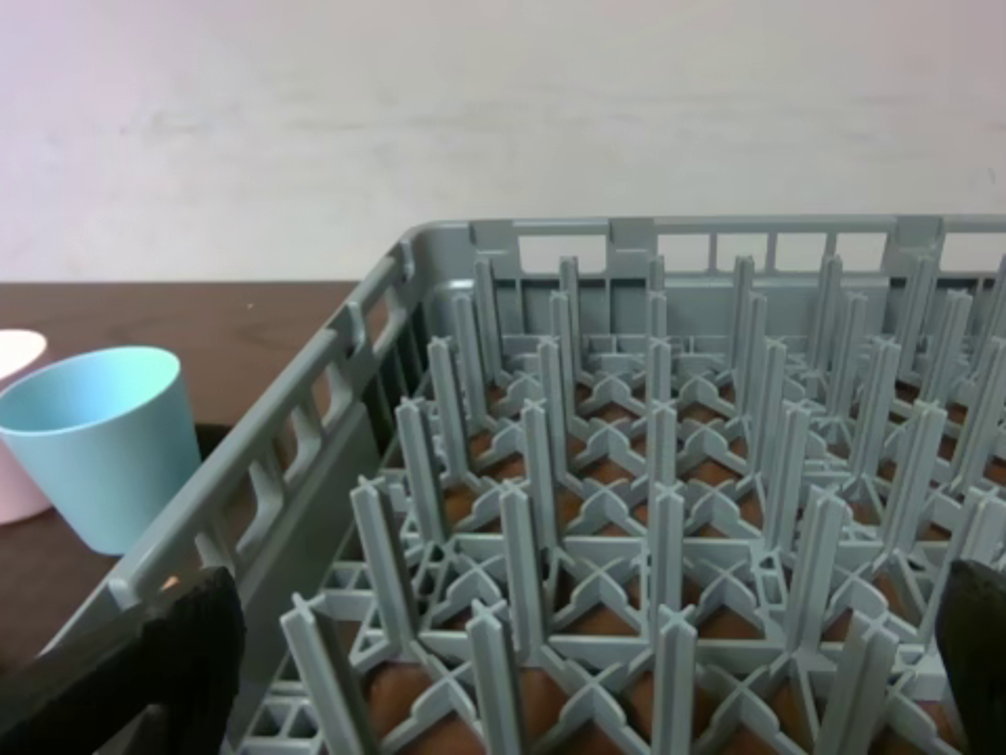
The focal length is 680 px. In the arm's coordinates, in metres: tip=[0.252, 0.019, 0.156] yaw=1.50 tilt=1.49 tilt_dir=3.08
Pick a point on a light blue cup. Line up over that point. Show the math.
Light blue cup: at (61, 407)
Where the gripper would land: below the picture
Offset right in the picture ≈ -0.268 m
Offset up in the picture ≈ 0.211 m
Picture right, in the arm's axes = (cos(yaw), sin(yaw)) = (cos(1.50), sin(1.50)) = (0.071, 0.997)
Picture up, in the arm's axes = (-sin(yaw), cos(yaw)) = (-0.997, 0.071)
Move = offset right × picture right + offset up × picture up = -0.268 × (0.071, 0.997) + 0.211 × (-0.997, 0.071) = (-0.229, -0.252) m
Target = tip + move = (0.252, 0.019) + (-0.229, -0.252) = (0.023, -0.233) m
Distance to move = √((-0.229)² + (-0.252)²) = 0.341 m
Lined up to begin with (within 0.02 m)? 0.341 ≥ 0.02, so no
